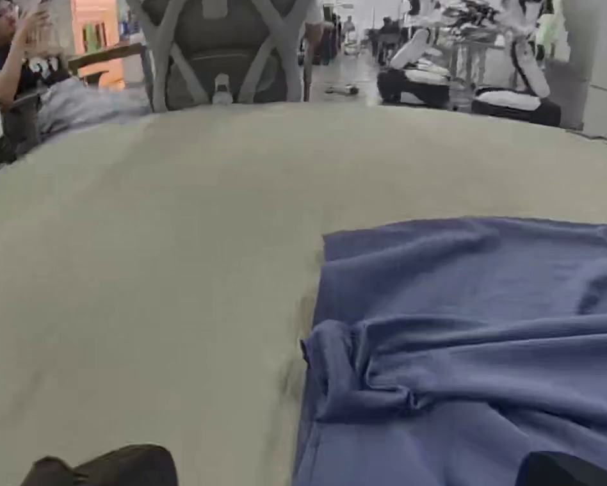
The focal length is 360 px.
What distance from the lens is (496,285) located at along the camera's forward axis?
0.237 m

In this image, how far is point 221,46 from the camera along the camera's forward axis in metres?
0.886

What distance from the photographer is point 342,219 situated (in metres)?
0.347

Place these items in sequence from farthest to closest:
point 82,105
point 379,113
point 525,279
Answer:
point 82,105 > point 379,113 > point 525,279

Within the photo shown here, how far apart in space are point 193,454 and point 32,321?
19.1 cm

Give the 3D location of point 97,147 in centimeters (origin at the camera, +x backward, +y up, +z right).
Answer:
(-70.4, 21.4, -44.5)

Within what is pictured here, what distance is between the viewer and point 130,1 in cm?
74.4

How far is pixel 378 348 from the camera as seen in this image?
19.5cm

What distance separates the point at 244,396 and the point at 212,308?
0.261 feet

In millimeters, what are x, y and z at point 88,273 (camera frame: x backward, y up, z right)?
(-291, -22, -192)

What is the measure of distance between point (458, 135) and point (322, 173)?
0.345 m

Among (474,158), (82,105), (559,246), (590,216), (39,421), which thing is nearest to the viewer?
(39,421)

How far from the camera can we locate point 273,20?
841mm

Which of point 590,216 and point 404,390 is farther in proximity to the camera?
point 590,216

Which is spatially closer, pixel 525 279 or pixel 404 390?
pixel 404 390

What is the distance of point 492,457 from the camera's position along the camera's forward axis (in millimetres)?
133

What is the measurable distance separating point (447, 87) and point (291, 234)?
347.6 cm

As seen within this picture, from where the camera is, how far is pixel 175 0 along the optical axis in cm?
73.3

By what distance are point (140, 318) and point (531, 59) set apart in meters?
3.109

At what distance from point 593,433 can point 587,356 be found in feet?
0.174

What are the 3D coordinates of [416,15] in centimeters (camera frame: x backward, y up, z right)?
(-293.3, 218.0, 98.5)

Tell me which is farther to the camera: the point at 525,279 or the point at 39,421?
the point at 525,279

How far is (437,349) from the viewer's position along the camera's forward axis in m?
0.189
